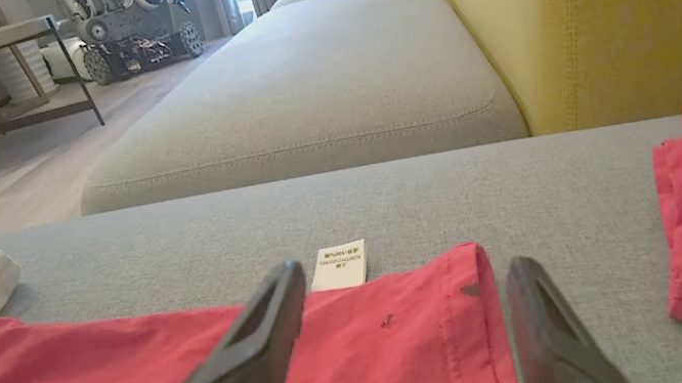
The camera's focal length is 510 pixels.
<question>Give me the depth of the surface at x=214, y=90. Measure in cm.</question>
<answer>The surface at x=214, y=90 sits about 76.8 cm away.</answer>
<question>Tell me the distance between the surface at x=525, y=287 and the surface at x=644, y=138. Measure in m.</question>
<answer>That's roughly 0.294 m.</answer>
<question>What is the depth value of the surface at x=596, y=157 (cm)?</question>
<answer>Approximately 31.2 cm.</answer>
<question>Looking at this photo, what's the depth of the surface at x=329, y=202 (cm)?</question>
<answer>That's 34.4 cm.</answer>
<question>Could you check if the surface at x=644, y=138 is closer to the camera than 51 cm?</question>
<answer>yes</answer>
